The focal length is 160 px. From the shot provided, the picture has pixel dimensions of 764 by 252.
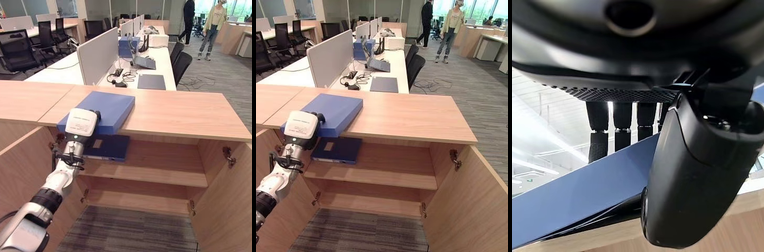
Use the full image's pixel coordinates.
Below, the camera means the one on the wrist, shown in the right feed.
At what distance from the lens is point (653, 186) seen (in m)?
0.07

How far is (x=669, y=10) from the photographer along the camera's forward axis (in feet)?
0.15

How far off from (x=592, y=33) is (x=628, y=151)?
7.8 cm

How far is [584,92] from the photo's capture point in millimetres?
81

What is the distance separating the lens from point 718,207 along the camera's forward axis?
0.06 metres

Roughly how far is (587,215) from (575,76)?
0.259ft

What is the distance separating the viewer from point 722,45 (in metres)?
0.05

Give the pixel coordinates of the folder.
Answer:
[567,194]

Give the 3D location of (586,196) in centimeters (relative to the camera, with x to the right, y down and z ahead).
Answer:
(-3.3, 4.5, 10.1)

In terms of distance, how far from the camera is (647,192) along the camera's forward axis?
0.262ft

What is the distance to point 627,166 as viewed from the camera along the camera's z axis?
10.6 centimetres

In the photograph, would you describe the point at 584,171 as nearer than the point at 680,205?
No

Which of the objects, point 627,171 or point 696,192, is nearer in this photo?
point 696,192

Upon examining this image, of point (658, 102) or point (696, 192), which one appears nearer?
point (696, 192)

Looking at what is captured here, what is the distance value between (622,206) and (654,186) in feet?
0.14

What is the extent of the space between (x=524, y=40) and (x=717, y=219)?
0.315 ft

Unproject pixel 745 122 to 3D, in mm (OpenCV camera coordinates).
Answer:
(39, -1, 57)

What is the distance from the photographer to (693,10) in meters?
0.04
